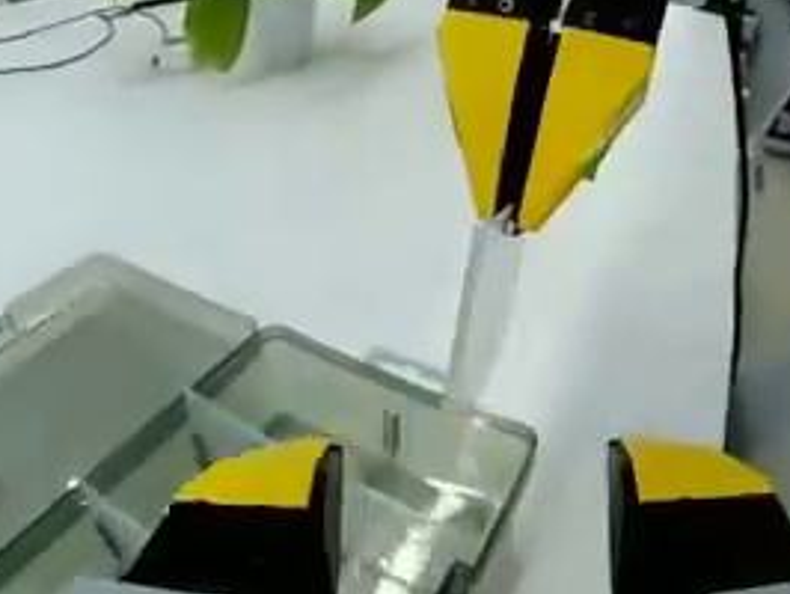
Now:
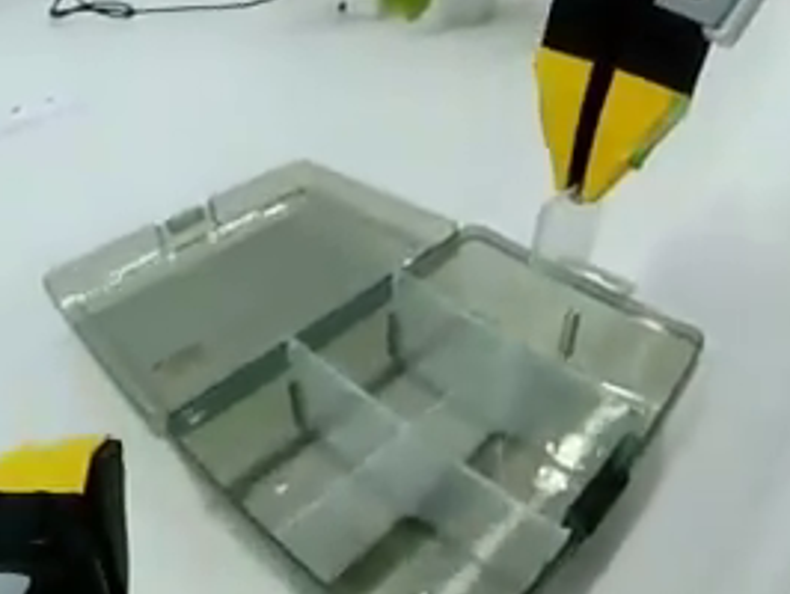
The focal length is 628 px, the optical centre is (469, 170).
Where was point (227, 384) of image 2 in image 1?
[38, 525]
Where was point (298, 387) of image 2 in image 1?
[104, 526]
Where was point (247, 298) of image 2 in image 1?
[47, 422]
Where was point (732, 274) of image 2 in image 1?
[572, 331]
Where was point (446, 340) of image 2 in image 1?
hidden
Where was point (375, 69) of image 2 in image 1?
[186, 130]
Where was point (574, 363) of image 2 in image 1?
[403, 461]
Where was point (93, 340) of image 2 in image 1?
out of view
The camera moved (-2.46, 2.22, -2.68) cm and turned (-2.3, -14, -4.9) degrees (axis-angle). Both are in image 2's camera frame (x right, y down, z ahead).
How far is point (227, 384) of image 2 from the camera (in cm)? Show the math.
Same point in image 1: (38, 525)
Lens distortion: too large to triangulate
Depth by eye ≈ 19.1 cm
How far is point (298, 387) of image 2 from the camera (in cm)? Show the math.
Same point in image 1: (104, 526)
Lens distortion: too large to triangulate
Depth by eye ≈ 21.3 cm
